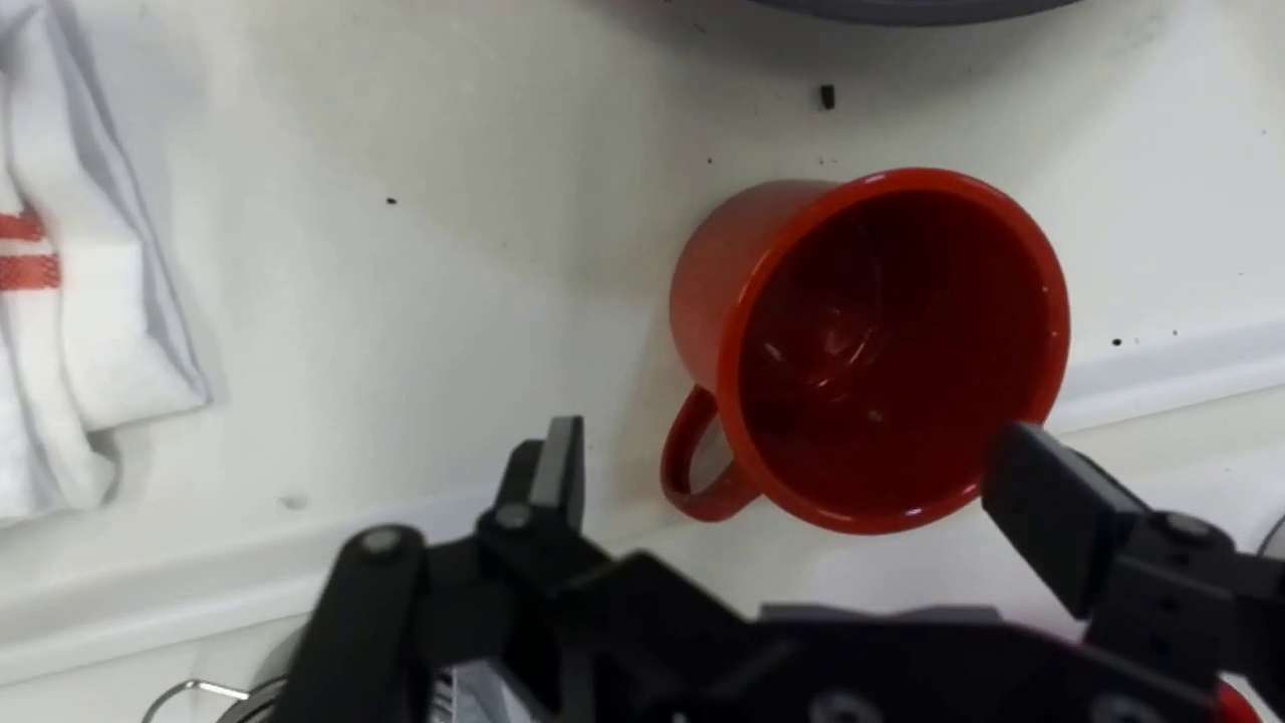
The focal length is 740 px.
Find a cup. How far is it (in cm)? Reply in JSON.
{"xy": [871, 314], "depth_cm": 25.0}
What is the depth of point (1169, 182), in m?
0.261
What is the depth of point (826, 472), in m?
0.205
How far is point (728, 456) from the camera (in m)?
0.258
